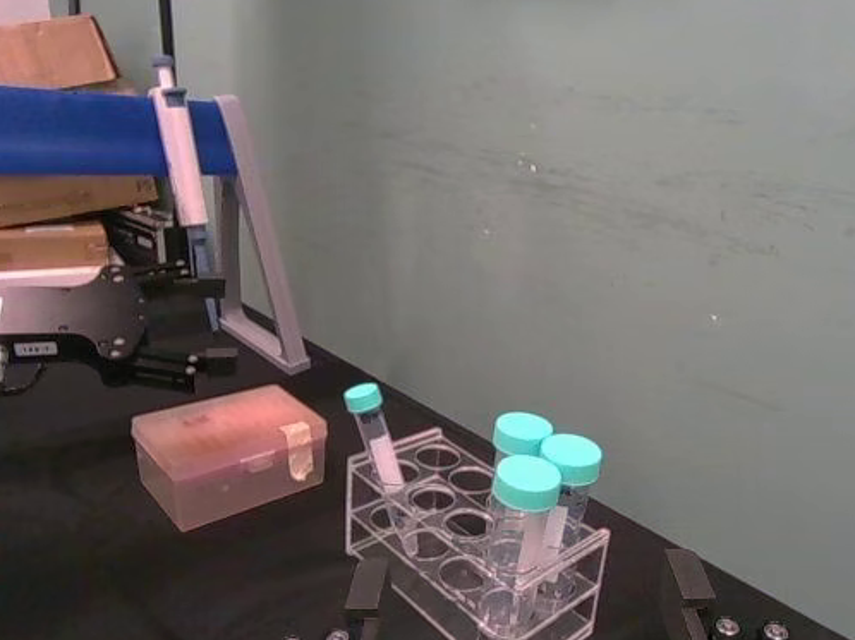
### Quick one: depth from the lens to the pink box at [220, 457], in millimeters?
464 mm.

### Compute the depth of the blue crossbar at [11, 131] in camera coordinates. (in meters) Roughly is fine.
0.52 m.

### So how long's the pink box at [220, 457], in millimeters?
133 mm.

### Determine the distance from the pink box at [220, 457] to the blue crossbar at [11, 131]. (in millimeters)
311 mm.

